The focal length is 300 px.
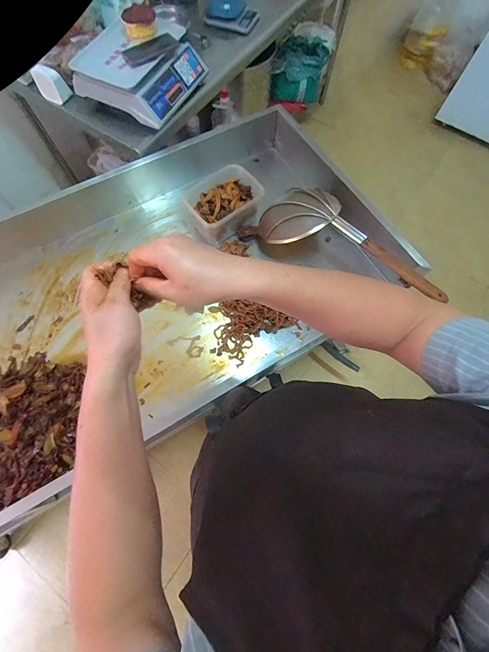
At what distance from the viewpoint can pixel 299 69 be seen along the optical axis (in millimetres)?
1463

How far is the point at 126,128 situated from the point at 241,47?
648mm

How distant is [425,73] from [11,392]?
2638mm

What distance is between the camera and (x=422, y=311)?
1.060 feet

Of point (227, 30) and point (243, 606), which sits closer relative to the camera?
point (243, 606)

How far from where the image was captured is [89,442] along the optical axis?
0.276 metres

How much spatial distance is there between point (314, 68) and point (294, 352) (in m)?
1.527

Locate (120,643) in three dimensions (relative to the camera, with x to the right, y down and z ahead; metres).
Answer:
(-0.100, 0.256, 0.238)

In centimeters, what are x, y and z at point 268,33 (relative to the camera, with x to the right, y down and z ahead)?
(9.7, -118.1, 119.4)

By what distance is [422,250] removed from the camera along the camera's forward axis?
5.313 feet

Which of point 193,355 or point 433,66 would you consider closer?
point 193,355

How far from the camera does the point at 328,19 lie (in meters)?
1.780

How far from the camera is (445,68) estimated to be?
1.710m

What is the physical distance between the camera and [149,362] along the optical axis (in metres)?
0.830

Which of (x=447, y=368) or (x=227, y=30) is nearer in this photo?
(x=447, y=368)

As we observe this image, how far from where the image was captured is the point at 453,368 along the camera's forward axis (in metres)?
0.260

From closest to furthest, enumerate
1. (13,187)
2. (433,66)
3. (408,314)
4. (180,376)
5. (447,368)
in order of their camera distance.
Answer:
1. (447,368)
2. (408,314)
3. (180,376)
4. (13,187)
5. (433,66)

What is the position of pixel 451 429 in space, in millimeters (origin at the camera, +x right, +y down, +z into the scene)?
(150, 75, 214)

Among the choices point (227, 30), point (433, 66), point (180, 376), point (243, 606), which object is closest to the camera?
point (243, 606)

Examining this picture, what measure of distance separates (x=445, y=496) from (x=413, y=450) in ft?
0.129

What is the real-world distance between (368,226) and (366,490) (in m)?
0.769

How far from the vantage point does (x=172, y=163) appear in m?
1.066

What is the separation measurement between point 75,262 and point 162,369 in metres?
0.424
